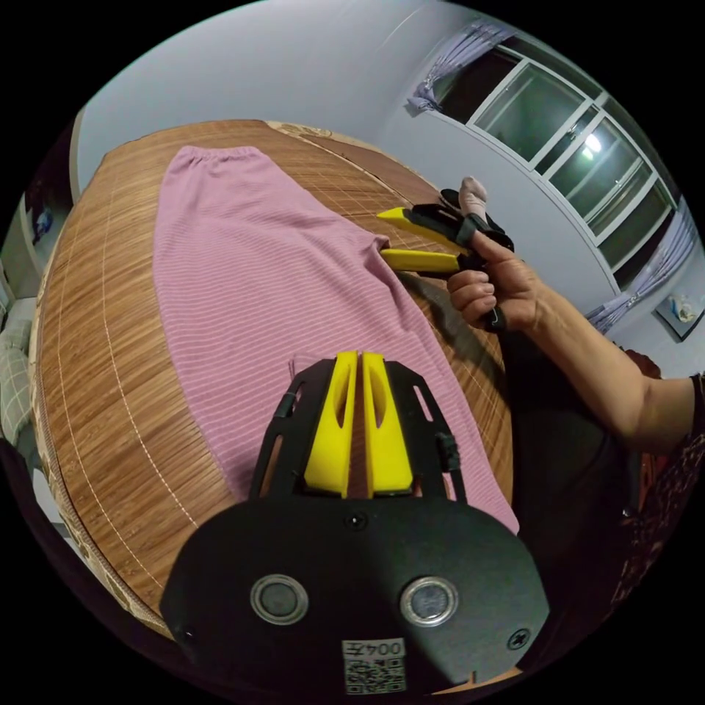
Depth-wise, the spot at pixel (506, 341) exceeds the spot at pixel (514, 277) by 24.0 cm.
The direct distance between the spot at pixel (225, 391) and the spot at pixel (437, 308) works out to 38.1 cm.
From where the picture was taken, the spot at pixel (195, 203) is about 22.2 cm away.
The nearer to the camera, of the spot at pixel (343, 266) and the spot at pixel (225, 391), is the spot at pixel (225, 391).
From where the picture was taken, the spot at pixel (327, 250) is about 29.0 cm away.
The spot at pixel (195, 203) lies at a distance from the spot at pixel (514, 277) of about 51.6 cm.
